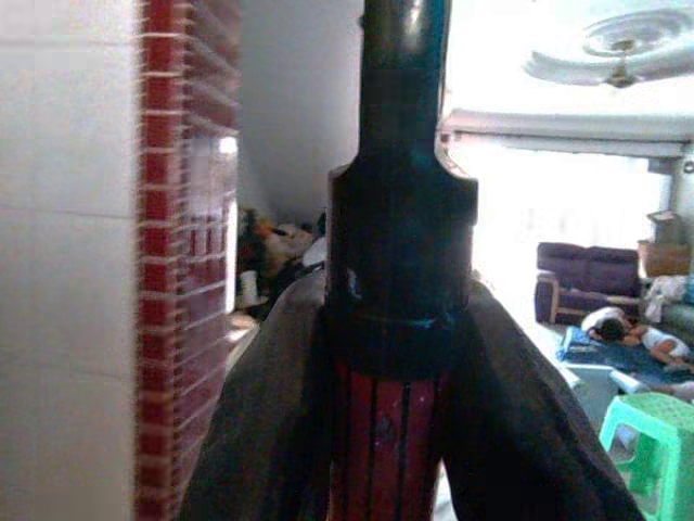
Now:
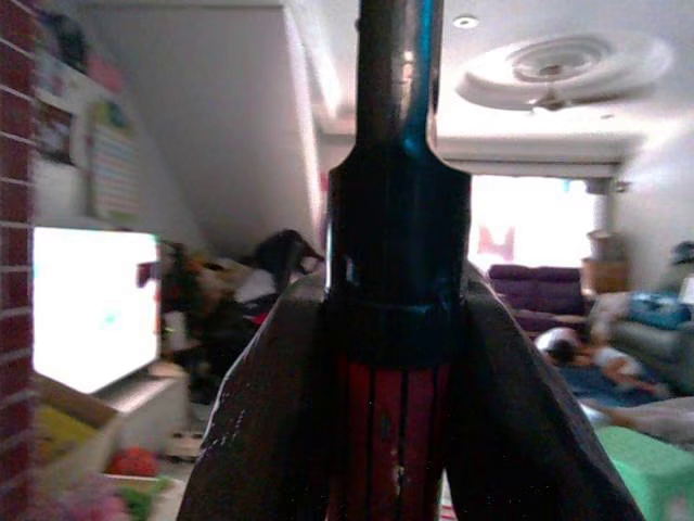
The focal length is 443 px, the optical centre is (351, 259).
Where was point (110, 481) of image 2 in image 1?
hidden
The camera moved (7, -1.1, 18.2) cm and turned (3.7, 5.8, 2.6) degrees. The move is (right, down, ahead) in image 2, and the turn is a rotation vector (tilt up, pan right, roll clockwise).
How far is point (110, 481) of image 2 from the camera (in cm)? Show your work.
In image 1: hidden, so can't triangulate
Estimated depth: about 84.2 cm
